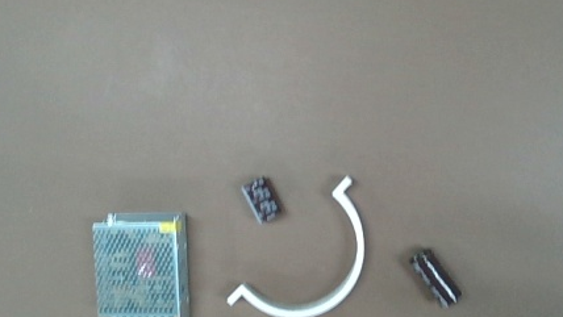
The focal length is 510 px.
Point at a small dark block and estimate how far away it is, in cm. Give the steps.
Pixel: (259, 194)
Opposite edges: (252, 180), (272, 218)
Size in pixels = √((272 - 252)² + (218 - 180)²) = 43 px
Actual size ≈ 4.9 cm
Distance from the camera = focal length · actual size / size in pixels = 510 · 4.9 / 43 = 58.1 cm
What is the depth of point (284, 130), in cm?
59.5
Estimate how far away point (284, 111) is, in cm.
59.4
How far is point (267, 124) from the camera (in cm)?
59.7
